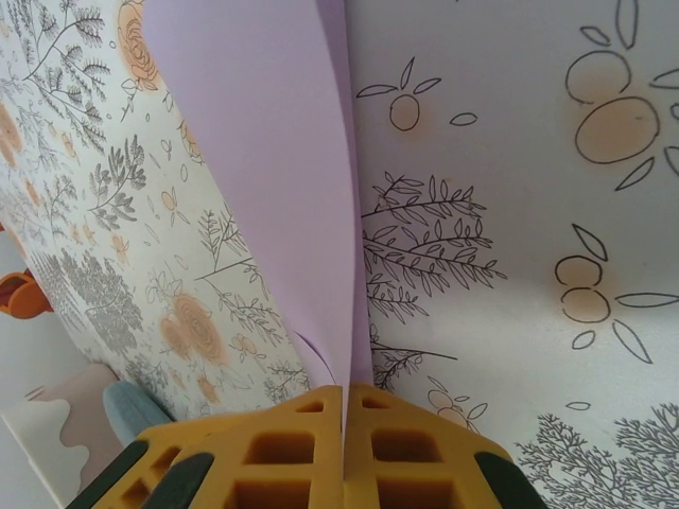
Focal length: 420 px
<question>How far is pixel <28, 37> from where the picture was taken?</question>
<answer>Pixel <28, 37> lies at roughly 8.4 in from the camera.</answer>
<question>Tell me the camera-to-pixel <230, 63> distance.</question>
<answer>The estimated depth of pixel <230, 63> from the camera is 4.8 in.</answer>
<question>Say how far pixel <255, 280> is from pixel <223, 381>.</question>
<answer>The distance of pixel <255, 280> from pixel <223, 381> is about 3.9 in.</answer>
